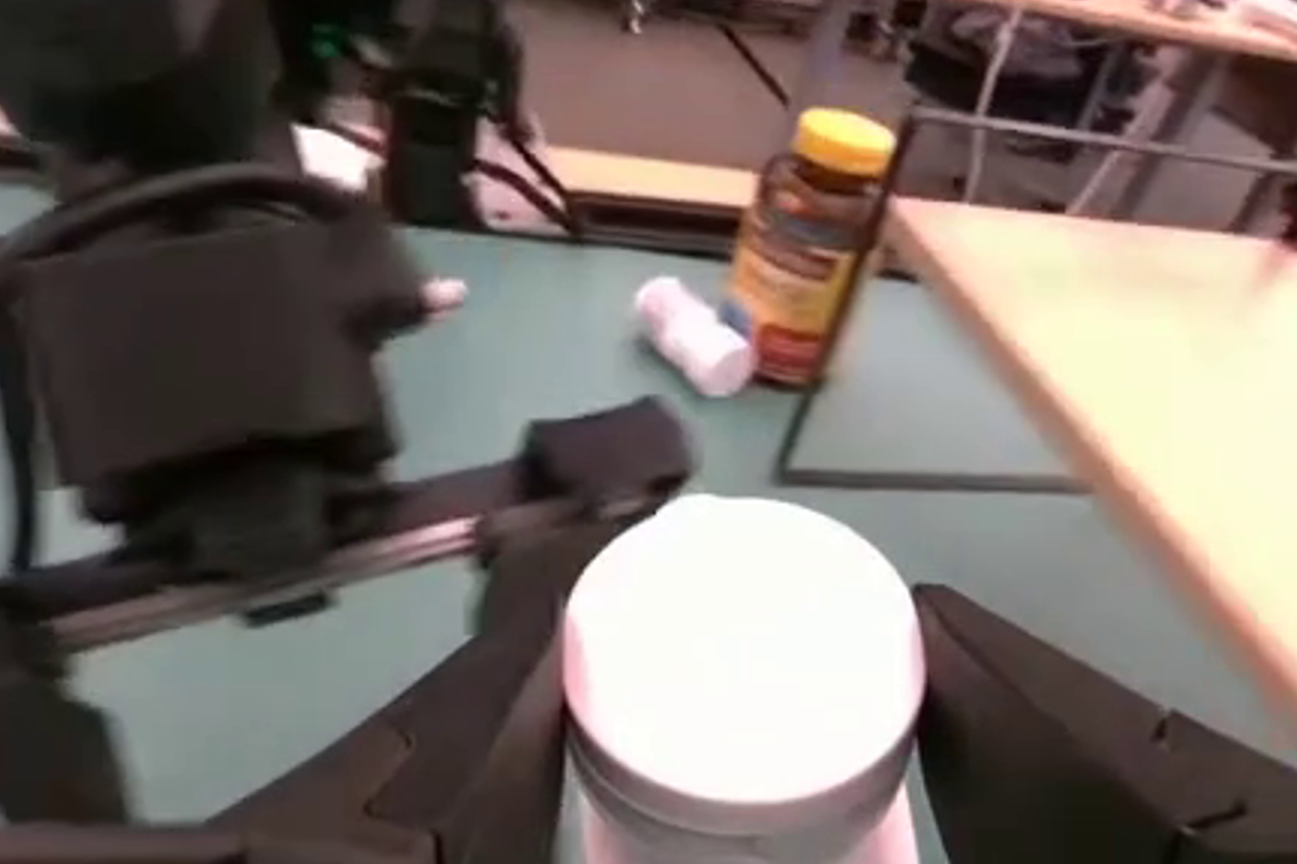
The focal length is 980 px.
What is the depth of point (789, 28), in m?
4.352
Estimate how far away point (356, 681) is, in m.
0.330
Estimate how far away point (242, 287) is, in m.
0.146
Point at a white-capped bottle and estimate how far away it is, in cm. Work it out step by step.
Position in the image: (744, 702)
Opposite edges: (573, 745), (913, 745)
Size in pixels = 913 - 573 = 340 px
Actual size ≈ 3.2 cm
Depth = focal length × actual size / size in pixels = 980 × 3.2 / 340 = 9.2 cm
